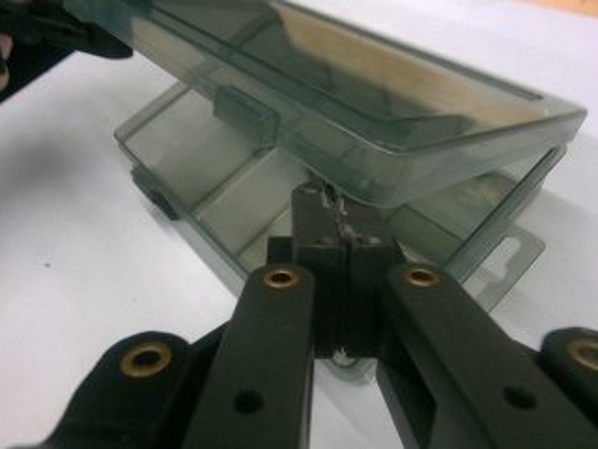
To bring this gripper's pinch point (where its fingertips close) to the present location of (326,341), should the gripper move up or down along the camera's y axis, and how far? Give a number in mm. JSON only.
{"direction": "down", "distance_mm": 17}

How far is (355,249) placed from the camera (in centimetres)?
8.0

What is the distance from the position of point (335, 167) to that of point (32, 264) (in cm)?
25.0

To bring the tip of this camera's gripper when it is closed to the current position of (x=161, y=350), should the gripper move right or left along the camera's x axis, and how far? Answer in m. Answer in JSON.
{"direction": "left", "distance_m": 0.028}

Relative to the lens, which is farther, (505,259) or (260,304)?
(505,259)

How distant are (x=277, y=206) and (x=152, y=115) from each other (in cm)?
10.0

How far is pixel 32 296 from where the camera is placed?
245mm

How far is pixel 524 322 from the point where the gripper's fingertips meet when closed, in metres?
0.107

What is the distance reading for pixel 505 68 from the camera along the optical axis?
0.244 metres

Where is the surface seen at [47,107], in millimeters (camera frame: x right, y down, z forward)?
(-222, -103, 355)

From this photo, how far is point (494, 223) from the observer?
0.150 metres

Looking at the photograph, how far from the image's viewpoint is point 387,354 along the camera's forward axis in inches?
3.09

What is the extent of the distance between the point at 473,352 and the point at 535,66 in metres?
0.241

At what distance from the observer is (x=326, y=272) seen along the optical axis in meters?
0.082

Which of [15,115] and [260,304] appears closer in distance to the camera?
[260,304]

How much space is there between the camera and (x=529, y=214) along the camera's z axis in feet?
0.632

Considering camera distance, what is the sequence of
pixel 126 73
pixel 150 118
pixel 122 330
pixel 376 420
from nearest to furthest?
1. pixel 376 420
2. pixel 122 330
3. pixel 150 118
4. pixel 126 73

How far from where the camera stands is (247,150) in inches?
9.82

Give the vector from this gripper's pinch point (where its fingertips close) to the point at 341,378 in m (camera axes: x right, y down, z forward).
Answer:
(0.010, 0.058, 0.058)

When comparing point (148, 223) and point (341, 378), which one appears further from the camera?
point (148, 223)

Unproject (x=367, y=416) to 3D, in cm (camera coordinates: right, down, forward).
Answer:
(2.8, 7.7, 16.4)

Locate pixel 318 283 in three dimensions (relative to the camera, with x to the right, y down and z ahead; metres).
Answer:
(0.004, 0.012, 0.082)

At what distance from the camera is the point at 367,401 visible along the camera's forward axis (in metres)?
0.167

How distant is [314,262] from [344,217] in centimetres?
1.6

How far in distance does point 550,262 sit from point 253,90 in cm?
15.2

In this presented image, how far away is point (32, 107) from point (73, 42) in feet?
0.661

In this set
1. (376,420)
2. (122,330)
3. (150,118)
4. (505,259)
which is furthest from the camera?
(150,118)
